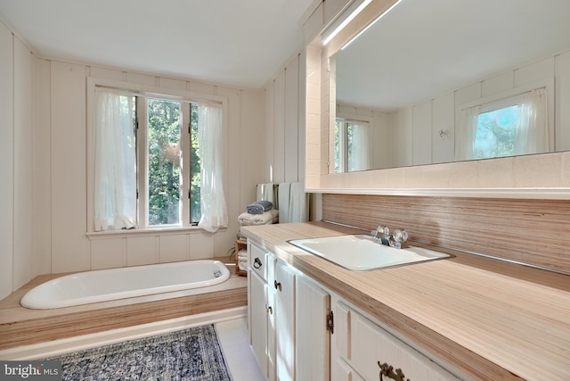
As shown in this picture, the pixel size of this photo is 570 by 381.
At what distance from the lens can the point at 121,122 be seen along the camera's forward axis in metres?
2.58

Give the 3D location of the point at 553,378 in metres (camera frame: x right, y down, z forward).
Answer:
(0.34, 0.24, 0.32)

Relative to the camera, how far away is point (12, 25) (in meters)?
1.91

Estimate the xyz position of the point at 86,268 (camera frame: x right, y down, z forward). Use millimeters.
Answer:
(-2029, 793, 2539)

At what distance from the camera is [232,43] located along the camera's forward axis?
2152mm

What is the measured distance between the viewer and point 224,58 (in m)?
2.41

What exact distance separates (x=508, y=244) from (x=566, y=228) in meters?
0.15

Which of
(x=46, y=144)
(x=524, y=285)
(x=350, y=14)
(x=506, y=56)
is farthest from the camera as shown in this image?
(x=46, y=144)

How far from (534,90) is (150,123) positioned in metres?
3.08

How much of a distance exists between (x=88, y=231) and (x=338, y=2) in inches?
118

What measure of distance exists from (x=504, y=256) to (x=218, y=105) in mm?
2934

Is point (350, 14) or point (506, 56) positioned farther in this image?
point (350, 14)

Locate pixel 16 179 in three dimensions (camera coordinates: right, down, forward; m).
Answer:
(-2.22, -0.09, 2.05)

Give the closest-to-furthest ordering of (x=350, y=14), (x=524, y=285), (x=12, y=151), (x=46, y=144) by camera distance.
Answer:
(x=524, y=285), (x=350, y=14), (x=12, y=151), (x=46, y=144)

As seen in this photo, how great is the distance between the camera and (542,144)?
28.8 inches

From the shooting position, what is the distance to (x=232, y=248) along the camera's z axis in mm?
3117

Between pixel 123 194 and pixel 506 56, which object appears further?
pixel 123 194

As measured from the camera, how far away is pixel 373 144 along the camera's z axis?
1380mm

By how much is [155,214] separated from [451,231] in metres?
2.84

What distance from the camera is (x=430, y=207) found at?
103 cm

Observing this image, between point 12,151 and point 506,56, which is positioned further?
point 12,151

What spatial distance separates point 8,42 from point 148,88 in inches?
40.1

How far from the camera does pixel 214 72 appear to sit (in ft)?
8.91
